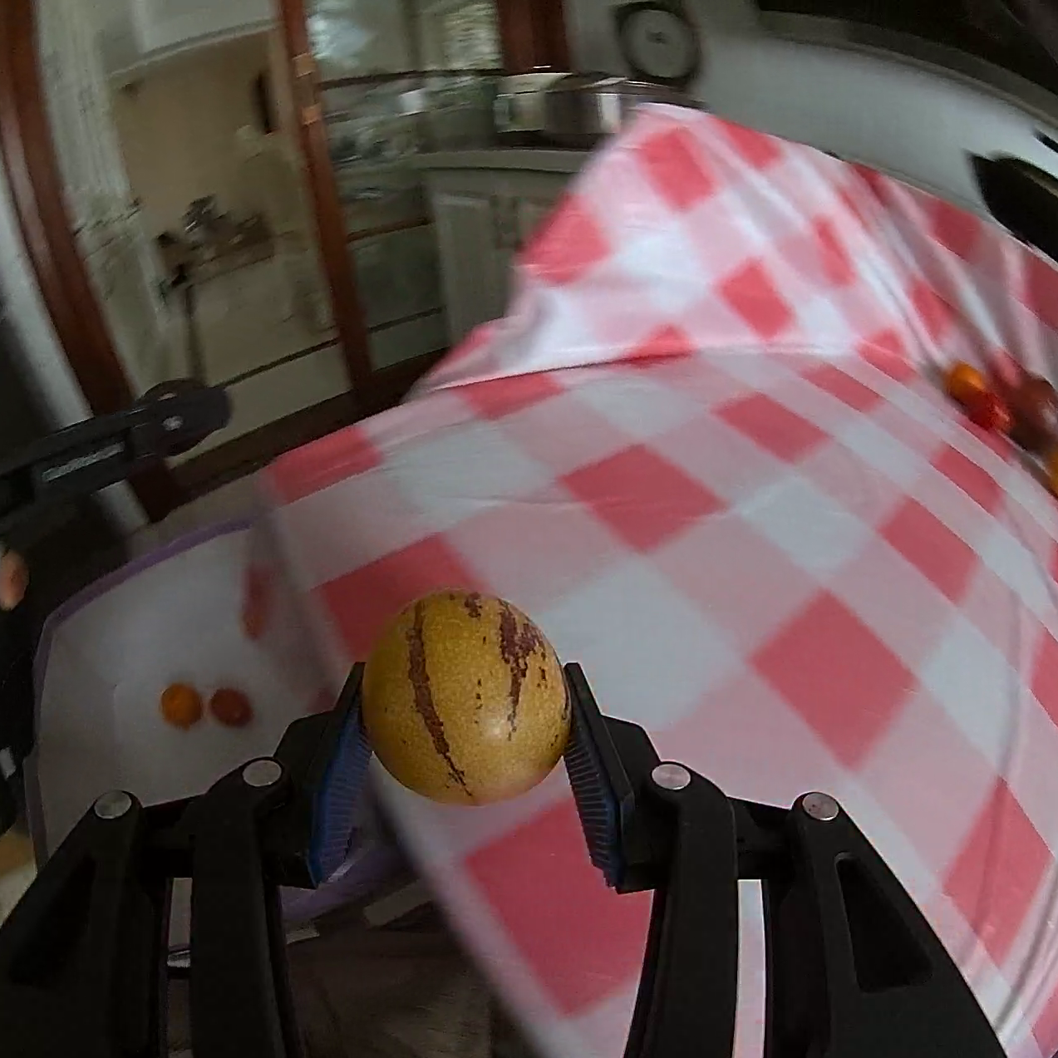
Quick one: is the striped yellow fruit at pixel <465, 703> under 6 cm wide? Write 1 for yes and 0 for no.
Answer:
1
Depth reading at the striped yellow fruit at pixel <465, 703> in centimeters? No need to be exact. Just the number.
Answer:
9
